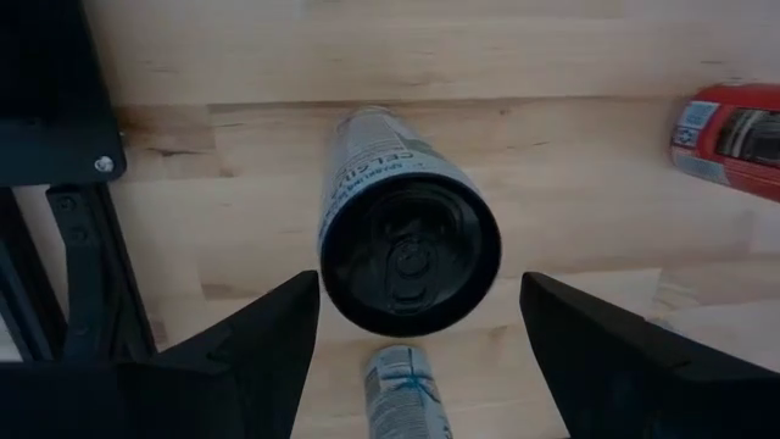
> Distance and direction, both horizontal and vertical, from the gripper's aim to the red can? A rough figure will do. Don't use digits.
nineteen centimetres right and three centimetres up
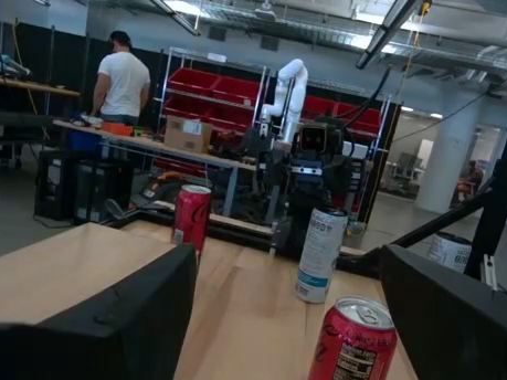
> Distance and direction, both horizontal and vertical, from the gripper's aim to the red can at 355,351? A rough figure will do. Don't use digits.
six centimetres right and sixteen centimetres down
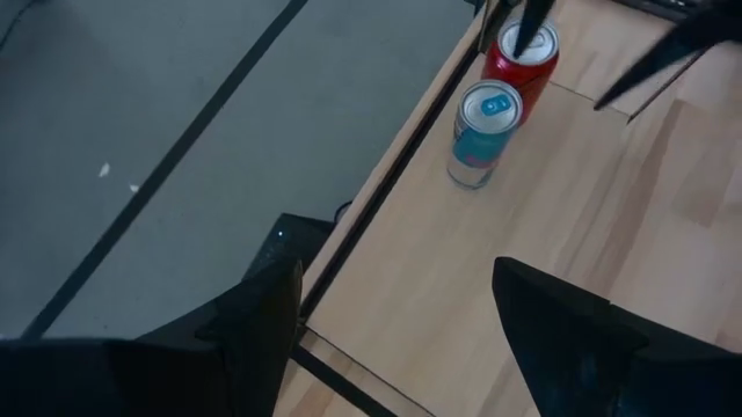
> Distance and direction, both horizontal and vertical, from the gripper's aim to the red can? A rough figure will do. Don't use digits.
thirteen centimetres right and six centimetres up
